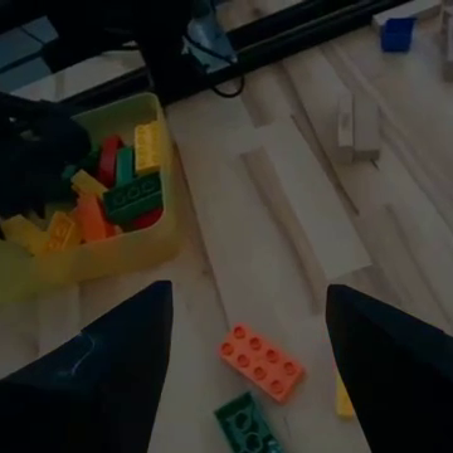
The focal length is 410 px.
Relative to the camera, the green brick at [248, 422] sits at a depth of 290 mm.
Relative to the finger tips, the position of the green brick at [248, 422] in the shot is lower.
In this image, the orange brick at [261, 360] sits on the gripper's right.
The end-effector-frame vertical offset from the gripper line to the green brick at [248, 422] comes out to 175 mm down.
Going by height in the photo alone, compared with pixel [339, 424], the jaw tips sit higher.
